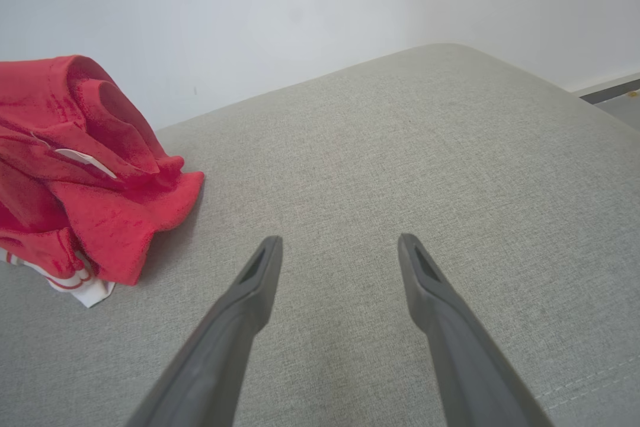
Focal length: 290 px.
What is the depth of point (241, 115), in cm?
38.8
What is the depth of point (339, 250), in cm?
21.1
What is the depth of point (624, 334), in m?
0.16
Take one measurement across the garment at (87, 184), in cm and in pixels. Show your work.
True size ≈ 18.4 cm
Opposite edges: (87, 57), (87, 306)
Size in pixels = 306 - 57 = 249 px
